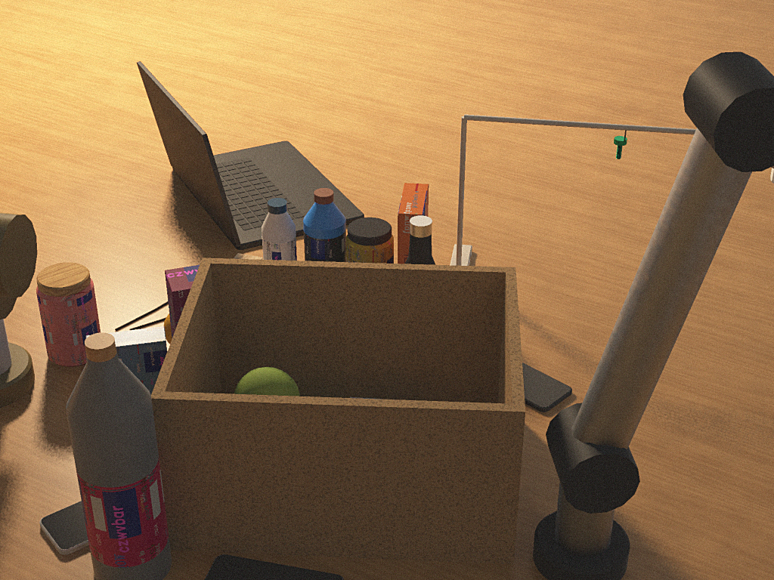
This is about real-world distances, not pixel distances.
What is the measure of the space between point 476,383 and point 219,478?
0.413 metres

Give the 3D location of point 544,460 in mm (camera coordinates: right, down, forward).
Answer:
(202, 218, 1545)

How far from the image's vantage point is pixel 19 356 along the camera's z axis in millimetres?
1679

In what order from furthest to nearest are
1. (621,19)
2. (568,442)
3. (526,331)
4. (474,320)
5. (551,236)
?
(621,19)
(551,236)
(526,331)
(474,320)
(568,442)

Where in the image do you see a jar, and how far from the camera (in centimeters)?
(67, 312), 166.4 centimeters

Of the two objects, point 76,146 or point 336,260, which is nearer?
point 336,260

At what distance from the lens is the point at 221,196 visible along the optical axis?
193.6 centimetres

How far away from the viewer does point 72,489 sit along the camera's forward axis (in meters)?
1.495

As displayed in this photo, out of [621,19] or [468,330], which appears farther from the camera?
[621,19]

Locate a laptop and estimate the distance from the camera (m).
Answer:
(238, 174), 2.218 m

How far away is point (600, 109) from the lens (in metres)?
2.507

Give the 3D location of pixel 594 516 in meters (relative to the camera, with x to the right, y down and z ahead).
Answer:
(0.226, 0.248, 1.317)

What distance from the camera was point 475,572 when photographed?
1.375 meters

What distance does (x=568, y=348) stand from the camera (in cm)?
176.0

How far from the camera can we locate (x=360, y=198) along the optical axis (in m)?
2.162

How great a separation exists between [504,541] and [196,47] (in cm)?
177.6

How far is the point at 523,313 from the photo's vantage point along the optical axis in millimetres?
1842

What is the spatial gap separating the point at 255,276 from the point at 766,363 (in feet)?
2.445

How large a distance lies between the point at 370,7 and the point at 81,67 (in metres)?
0.769
